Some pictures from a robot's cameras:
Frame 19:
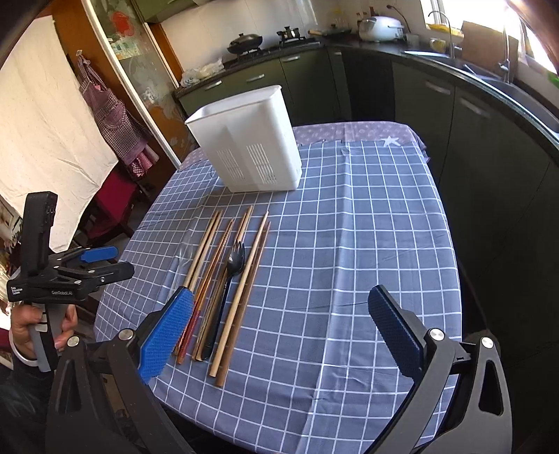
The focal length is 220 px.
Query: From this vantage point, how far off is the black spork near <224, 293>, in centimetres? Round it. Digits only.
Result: 26
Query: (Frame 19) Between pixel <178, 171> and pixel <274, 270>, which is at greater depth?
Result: pixel <178, 171>
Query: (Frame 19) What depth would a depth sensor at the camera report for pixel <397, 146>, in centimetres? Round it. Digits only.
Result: 33
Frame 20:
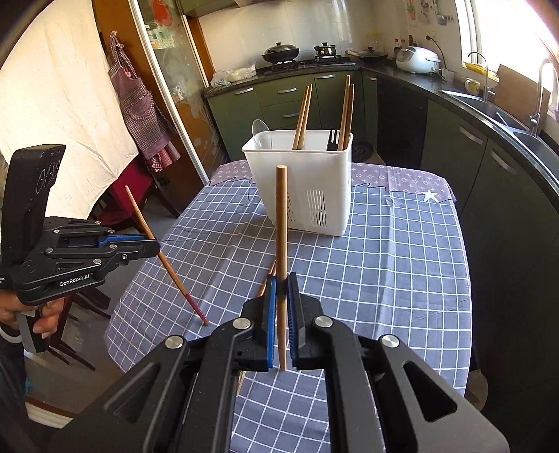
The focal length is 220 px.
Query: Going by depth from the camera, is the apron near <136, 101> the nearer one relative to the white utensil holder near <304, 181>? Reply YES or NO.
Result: NO
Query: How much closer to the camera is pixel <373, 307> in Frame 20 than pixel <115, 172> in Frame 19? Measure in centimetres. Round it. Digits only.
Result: 86
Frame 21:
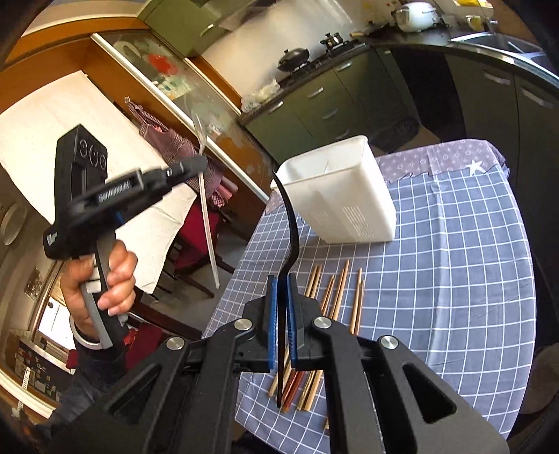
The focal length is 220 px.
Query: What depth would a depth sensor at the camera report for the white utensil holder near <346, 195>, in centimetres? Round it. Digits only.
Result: 25
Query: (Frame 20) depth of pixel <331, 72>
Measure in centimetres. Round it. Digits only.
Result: 129
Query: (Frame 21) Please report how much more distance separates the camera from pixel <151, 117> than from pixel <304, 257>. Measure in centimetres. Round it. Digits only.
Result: 64
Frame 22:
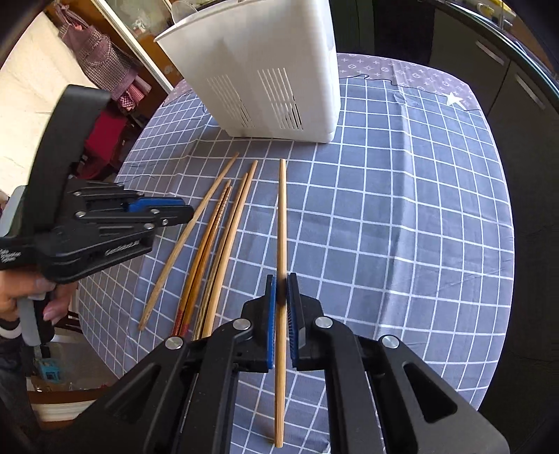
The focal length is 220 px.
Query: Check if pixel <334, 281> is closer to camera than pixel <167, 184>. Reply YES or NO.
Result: YES
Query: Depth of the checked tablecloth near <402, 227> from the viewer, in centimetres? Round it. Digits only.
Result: 16
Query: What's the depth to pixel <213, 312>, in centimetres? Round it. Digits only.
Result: 18
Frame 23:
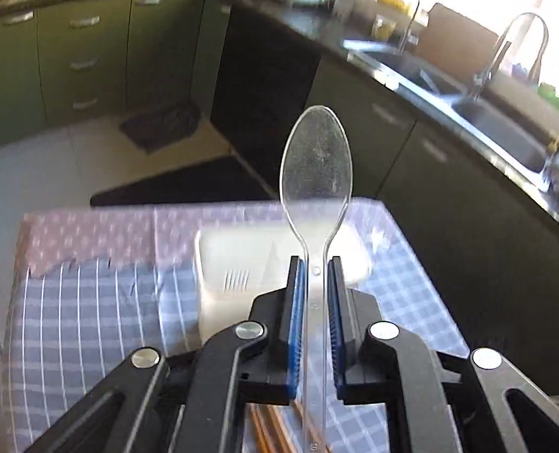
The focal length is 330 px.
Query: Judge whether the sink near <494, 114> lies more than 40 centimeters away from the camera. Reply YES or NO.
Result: YES
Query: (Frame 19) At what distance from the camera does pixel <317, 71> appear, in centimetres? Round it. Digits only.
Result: 137
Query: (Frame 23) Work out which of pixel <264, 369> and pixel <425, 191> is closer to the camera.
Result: pixel <264, 369>
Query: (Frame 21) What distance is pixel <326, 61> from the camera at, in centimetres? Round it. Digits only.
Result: 127
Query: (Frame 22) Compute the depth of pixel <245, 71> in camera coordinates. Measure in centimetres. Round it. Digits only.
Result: 14
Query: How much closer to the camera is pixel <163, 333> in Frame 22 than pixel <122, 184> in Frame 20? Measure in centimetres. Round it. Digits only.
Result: 84
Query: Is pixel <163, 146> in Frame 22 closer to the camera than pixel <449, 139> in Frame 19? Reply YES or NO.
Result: YES
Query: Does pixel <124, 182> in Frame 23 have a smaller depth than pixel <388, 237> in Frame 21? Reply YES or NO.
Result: NO
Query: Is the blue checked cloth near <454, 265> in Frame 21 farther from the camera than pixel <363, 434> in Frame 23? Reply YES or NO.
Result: NO
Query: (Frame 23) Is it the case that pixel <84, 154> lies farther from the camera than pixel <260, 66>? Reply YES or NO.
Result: YES
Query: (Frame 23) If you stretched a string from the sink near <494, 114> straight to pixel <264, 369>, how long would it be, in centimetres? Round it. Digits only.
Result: 125
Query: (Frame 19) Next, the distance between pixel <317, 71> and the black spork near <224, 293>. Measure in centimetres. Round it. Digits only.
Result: 180
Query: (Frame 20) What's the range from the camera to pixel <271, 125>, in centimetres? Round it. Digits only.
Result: 166
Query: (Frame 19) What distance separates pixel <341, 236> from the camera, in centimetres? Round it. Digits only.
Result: 26
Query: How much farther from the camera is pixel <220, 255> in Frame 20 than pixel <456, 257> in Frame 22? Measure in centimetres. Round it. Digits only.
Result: 23
